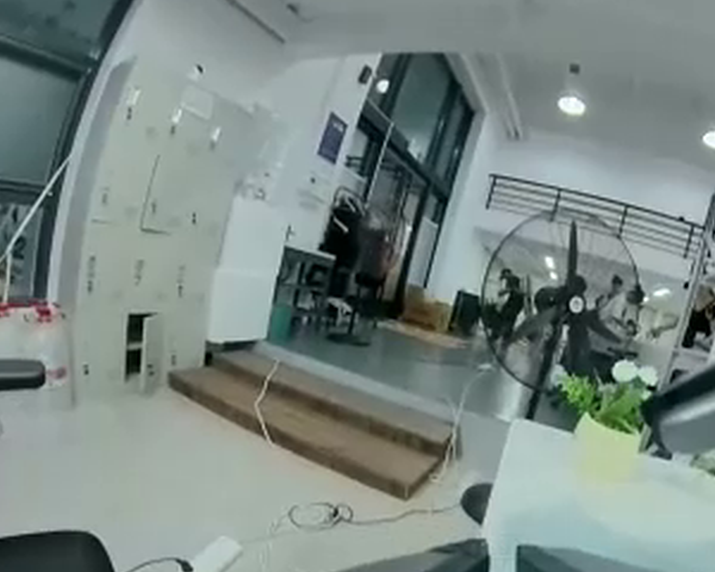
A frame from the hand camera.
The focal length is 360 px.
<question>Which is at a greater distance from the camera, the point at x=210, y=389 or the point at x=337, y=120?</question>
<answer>point at x=337, y=120</answer>
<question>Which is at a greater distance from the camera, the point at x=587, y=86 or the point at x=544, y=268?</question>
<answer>point at x=587, y=86</answer>
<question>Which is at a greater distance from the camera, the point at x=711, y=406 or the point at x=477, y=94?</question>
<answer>point at x=477, y=94</answer>
